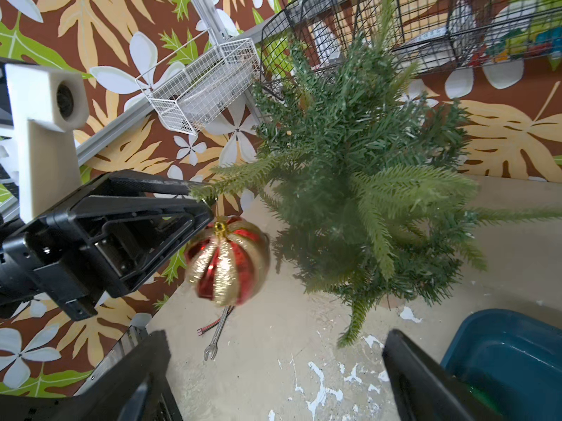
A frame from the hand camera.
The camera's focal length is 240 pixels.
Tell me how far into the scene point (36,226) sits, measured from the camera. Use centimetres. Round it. Approx. 14 centimetres.
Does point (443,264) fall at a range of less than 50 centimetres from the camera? Yes.
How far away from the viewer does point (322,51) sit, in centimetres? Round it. Approx. 53 centimetres.
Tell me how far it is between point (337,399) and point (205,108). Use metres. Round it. Approx. 0.59 metres.
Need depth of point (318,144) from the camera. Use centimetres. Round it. Approx. 22 centimetres.
